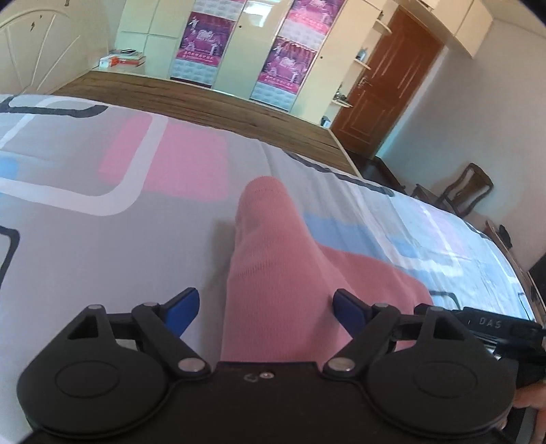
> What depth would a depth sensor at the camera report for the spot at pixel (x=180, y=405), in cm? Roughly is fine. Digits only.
4
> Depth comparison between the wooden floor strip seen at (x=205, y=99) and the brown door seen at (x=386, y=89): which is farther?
brown door
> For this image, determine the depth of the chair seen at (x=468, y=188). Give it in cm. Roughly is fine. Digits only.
188
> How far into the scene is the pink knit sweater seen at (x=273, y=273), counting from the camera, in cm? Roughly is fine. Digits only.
15
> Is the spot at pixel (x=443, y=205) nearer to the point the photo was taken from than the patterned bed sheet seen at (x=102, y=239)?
No.
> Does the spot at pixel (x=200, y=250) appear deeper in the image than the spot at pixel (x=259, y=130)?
No.
